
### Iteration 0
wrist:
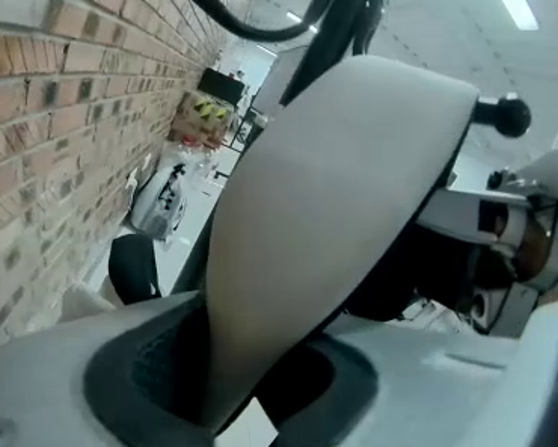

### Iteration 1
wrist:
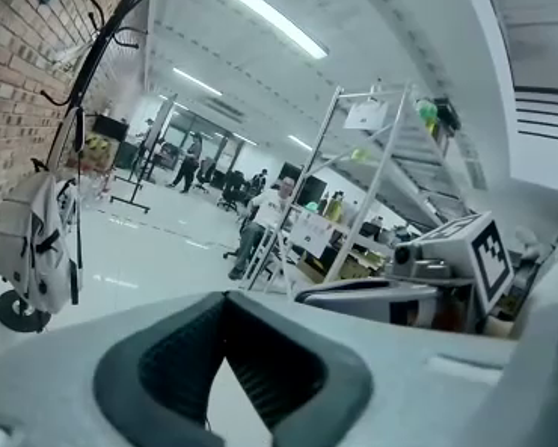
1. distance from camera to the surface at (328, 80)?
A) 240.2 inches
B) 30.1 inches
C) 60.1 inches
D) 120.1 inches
D
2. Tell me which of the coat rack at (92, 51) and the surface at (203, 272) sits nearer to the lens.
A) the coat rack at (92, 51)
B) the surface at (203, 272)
A
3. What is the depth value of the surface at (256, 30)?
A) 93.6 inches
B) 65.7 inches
A
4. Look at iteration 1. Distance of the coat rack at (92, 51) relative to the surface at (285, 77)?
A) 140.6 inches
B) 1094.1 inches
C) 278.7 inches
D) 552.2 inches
A
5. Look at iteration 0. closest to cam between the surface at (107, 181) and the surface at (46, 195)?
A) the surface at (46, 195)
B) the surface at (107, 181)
A
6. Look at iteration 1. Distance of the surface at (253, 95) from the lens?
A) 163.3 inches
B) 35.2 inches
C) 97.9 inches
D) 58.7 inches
A
